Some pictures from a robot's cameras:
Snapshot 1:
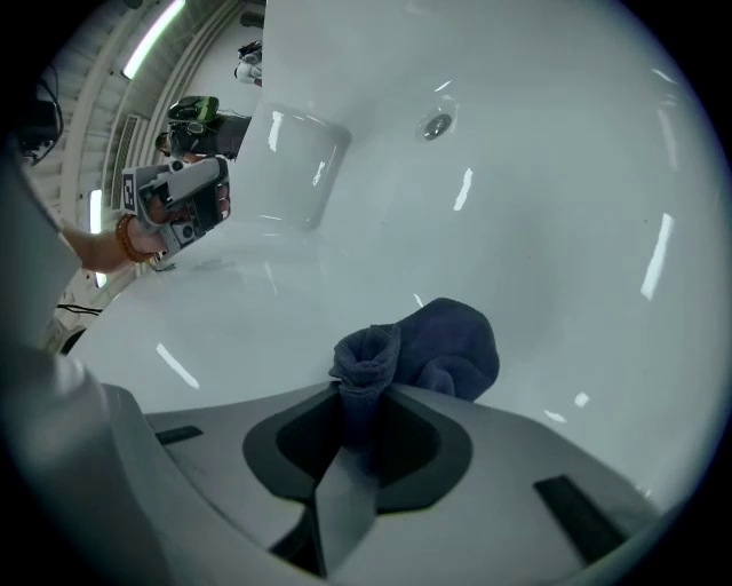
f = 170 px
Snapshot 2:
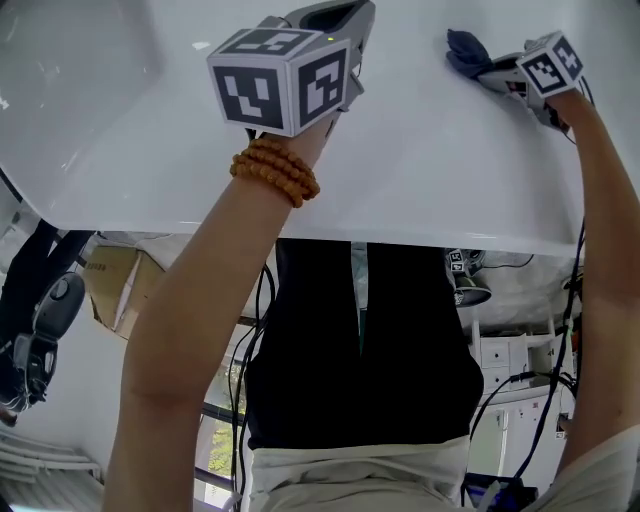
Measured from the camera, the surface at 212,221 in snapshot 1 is 21 centimetres away.
